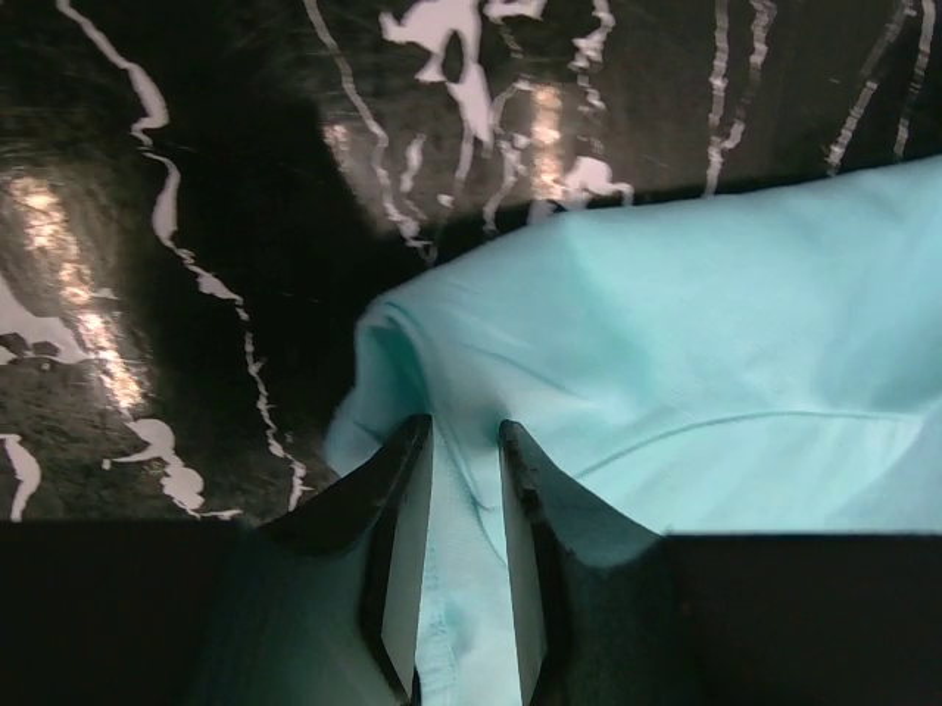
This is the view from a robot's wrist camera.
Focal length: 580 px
**How far forward along the gripper's pointing direction does the cloth @ (724, 361) sit relative to the gripper's fingertips? Reply in plain English.**
4 cm or so.

**Is the robot's tool lined up with the cloth @ (724, 361), allowing 4 cm of error?**
no

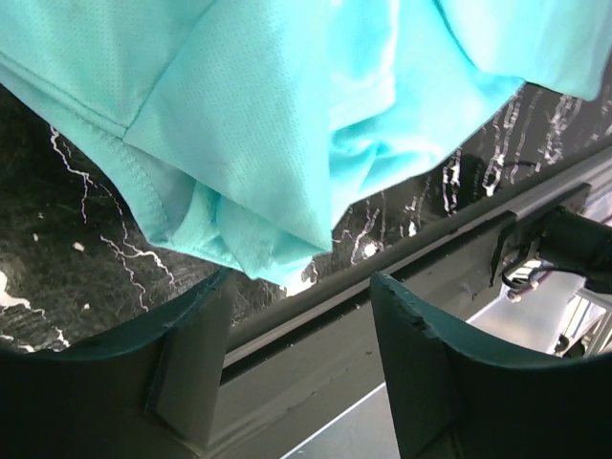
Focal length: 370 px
**How far forward along the gripper's pointing direction does the cloth @ (241, 120) sit relative to the gripper's fingertips? Reply in plain English.**
3 cm or so.

**Is the robot's tool lined up with the cloth @ (241, 120), allowing 4 cm of error?**
no

